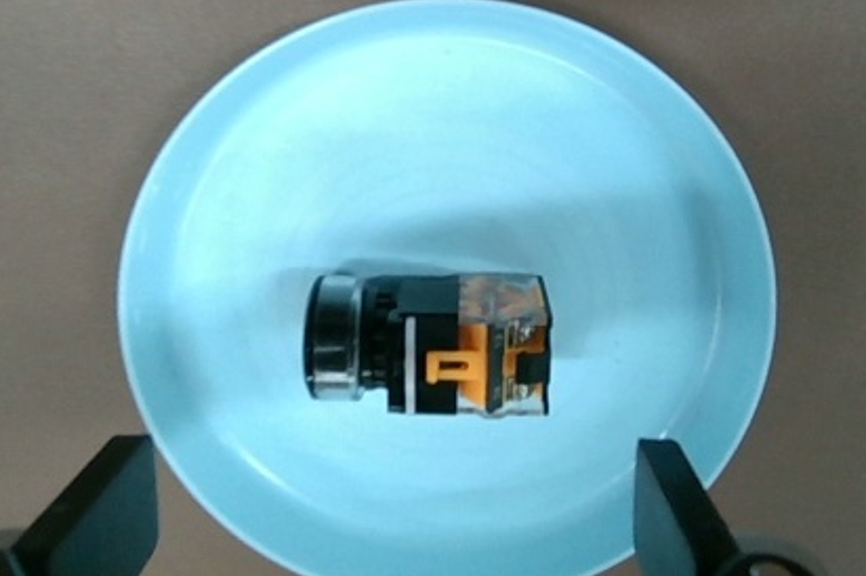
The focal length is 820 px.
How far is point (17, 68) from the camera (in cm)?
23.3
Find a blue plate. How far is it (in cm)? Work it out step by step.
Pixel: (423, 133)
Opposite edges: (120, 301), (774, 301)
Apparent span = 774 - 120 = 654 px
True span: about 18.3 cm
Depth = focal length * true span / apparent span = 820 * 18.3 / 654 = 22.9 cm
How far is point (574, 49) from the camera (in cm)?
21.4
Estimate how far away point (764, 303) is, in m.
0.227
